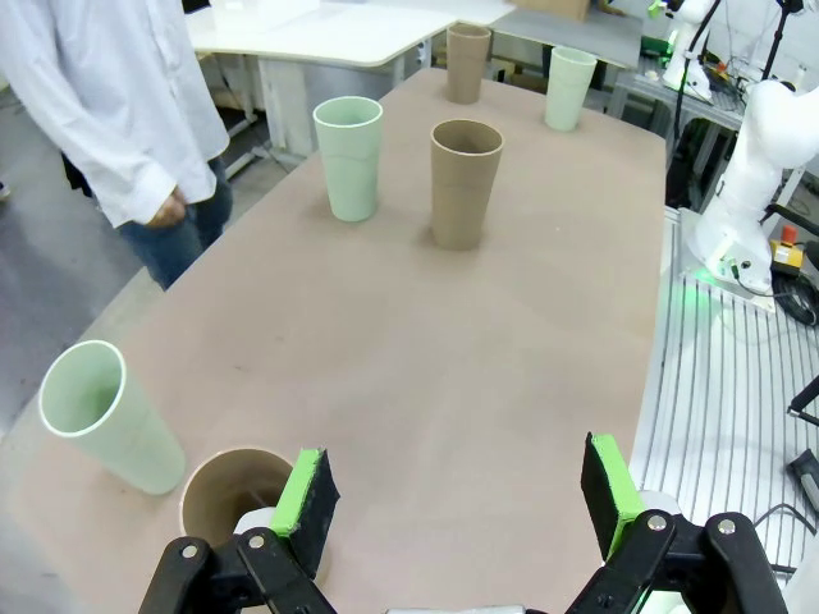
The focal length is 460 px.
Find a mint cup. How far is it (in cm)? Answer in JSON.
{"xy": [351, 195], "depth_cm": 61.4}
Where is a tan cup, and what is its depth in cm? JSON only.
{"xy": [465, 192], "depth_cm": 53.9}
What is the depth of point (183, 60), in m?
0.608
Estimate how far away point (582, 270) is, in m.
0.620
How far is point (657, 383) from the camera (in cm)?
67.4
